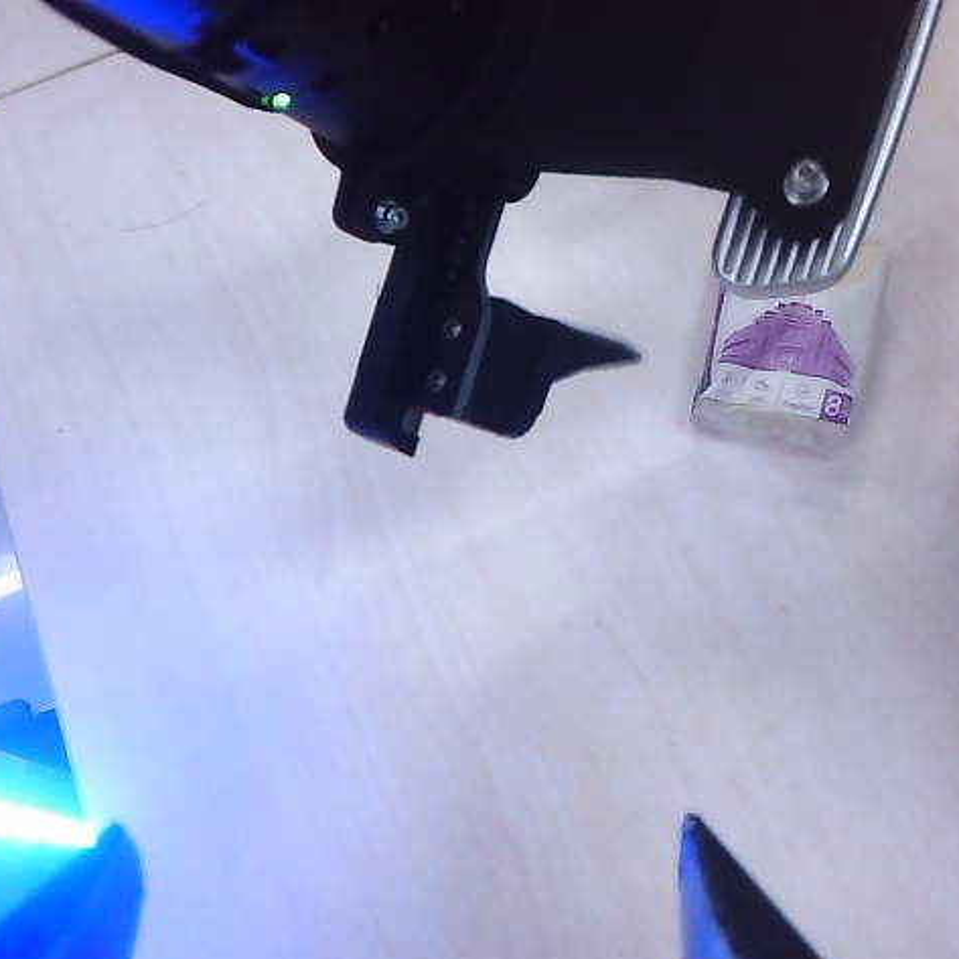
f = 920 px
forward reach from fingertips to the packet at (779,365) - 8.9 inches
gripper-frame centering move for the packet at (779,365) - 3.8 inches to the right and 1.9 inches down
